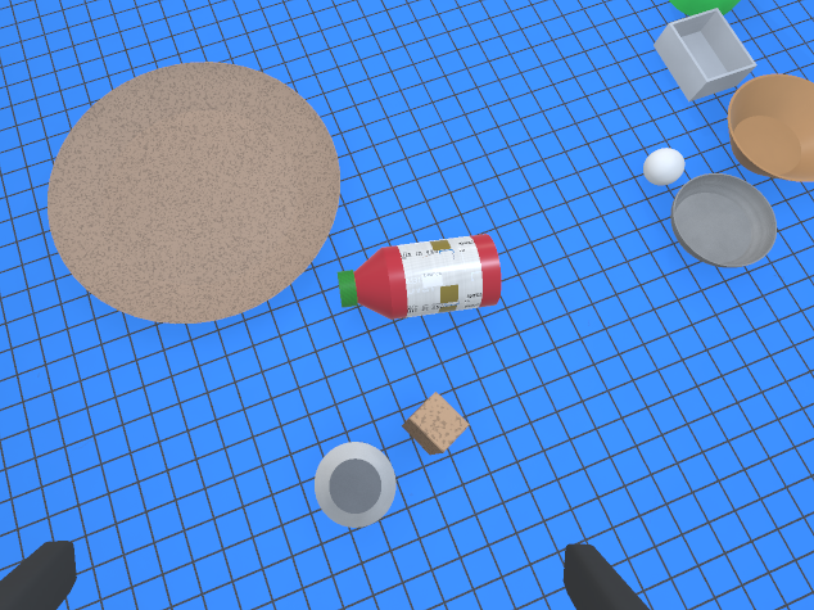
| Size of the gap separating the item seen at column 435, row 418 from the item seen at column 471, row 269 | 7cm |
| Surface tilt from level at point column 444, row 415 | 0° |
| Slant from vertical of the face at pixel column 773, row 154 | 90° |
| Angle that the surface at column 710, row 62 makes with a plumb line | 89° |
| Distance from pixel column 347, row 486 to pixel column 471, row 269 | 20cm |
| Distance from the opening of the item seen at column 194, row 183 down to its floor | 2cm |
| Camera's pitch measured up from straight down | 18° |
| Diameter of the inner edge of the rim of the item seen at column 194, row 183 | 26cm |
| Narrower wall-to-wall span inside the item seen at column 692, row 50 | 5cm |
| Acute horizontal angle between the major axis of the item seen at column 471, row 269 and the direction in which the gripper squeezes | 8° |
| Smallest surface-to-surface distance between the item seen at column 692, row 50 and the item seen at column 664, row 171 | 8cm |
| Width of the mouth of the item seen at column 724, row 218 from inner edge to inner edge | 9cm |
